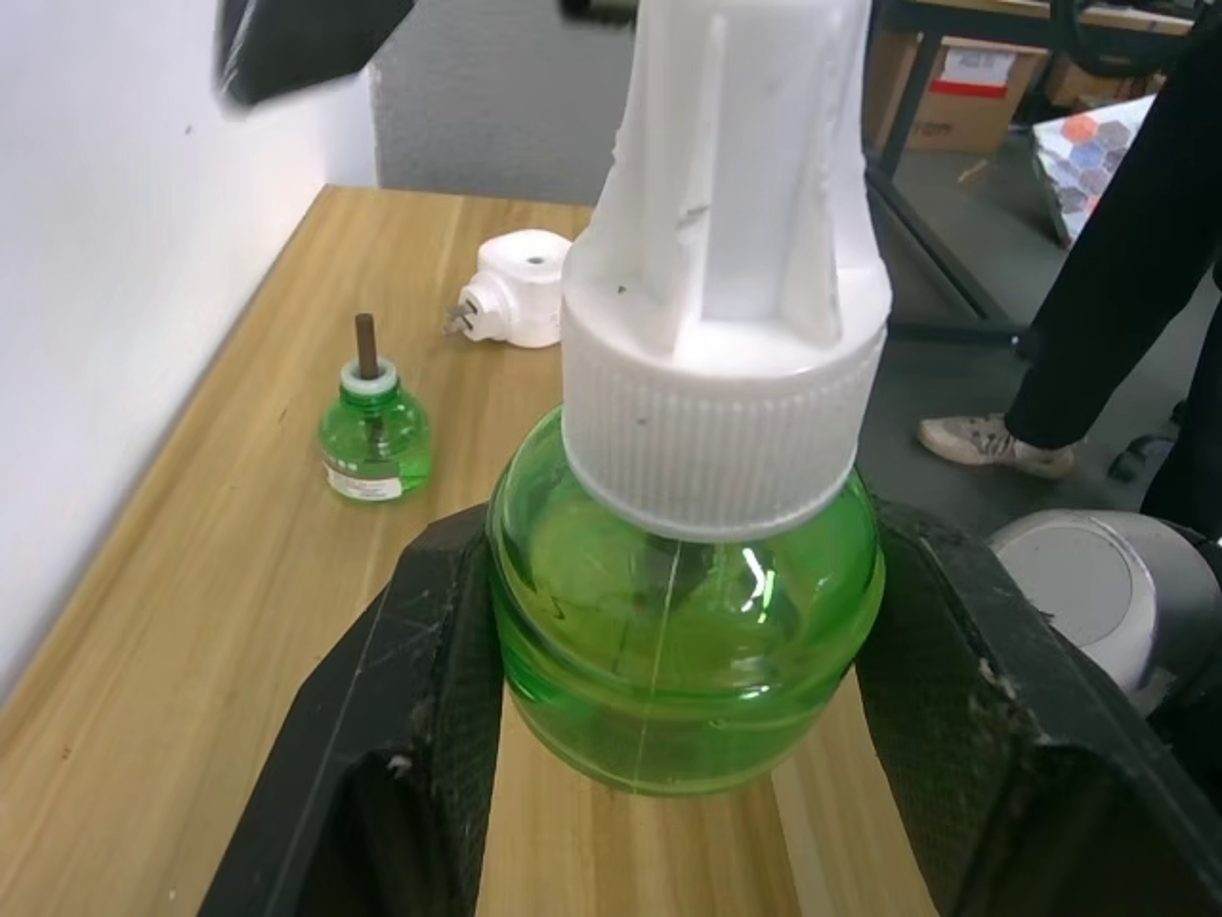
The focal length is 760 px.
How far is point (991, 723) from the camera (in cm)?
6.0
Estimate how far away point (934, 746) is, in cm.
6.8
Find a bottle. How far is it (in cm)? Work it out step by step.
Position in the image: (375, 430)
Edges: (323, 417), (415, 400)
Apparent size = √((415 − 323)² + (417 − 400)²) = 94 px
Actual size ≈ 3.5 cm
Distance = focal length × actual size / apparent size = 760 × 3.5 / 94 = 28.3 cm
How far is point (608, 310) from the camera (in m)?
0.060
